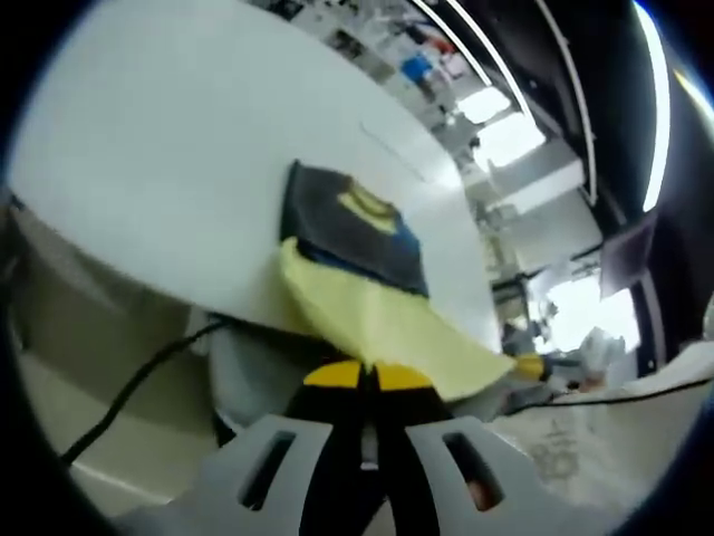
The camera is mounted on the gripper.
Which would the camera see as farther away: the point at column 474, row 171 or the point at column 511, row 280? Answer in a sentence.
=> The point at column 474, row 171 is the farther one.
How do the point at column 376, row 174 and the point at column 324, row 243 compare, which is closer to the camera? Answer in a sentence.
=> The point at column 324, row 243 is nearer the lens.
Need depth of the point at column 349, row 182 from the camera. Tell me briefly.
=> 454 mm, roughly.
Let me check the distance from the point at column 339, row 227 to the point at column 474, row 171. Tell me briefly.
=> About 3043 mm, straight-line.
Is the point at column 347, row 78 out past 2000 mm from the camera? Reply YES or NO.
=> NO
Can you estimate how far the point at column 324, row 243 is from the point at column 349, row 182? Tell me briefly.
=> About 177 mm.
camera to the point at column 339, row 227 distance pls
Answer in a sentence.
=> The depth is 383 mm.
